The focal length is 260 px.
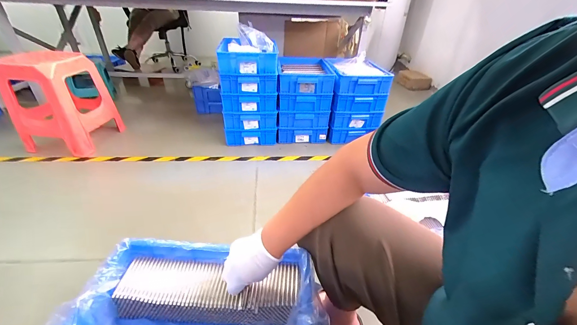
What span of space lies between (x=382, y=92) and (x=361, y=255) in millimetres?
1202

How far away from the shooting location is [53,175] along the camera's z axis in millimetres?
1059

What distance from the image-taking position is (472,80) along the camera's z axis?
9.06 inches

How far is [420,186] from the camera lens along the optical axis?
31.9 cm

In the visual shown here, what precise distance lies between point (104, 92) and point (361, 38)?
149.2 cm

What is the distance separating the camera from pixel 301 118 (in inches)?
56.78

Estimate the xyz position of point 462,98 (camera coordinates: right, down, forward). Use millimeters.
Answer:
(157, -58, 233)

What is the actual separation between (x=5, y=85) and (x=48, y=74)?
0.233 m

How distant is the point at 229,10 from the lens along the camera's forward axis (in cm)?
138.1

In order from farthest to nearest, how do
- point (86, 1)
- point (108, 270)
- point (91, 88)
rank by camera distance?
point (91, 88), point (86, 1), point (108, 270)

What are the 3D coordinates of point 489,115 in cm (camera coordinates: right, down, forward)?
(16.2, -3.8, 20.8)

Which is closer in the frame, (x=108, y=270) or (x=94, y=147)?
(x=108, y=270)

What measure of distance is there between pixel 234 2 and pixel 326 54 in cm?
120.5

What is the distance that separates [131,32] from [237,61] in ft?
4.230

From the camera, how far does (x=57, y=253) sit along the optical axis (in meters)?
0.814

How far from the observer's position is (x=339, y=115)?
1462mm

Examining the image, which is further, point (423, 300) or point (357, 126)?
point (357, 126)

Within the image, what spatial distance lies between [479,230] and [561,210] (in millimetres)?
59

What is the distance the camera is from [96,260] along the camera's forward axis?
0.850 meters

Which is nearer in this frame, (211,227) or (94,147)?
(211,227)

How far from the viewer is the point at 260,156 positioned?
1398mm

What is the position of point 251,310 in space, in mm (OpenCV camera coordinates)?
(-70, 284, 494)

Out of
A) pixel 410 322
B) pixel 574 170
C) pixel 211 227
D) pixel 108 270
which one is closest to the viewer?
pixel 574 170
